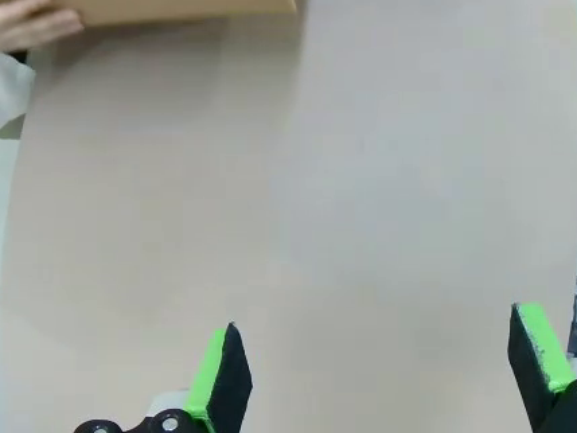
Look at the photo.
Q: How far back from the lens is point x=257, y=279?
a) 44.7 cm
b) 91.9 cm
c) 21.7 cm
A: a
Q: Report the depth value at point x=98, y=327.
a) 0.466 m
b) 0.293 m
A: a
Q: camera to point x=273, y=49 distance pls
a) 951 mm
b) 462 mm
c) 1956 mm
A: b
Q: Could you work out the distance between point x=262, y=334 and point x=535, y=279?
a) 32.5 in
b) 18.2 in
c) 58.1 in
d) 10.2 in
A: d
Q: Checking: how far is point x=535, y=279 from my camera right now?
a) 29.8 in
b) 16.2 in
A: b
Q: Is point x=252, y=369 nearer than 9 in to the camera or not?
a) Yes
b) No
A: b
